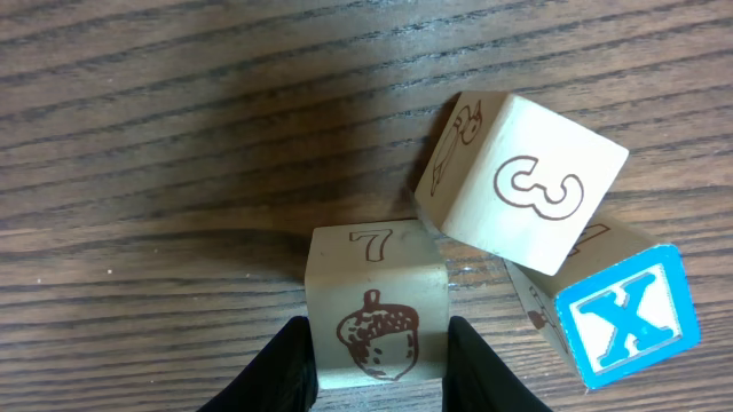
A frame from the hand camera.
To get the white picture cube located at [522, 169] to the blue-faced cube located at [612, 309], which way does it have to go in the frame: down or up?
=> down
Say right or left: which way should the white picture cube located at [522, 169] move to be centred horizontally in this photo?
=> left
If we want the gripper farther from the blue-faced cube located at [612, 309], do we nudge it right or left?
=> left
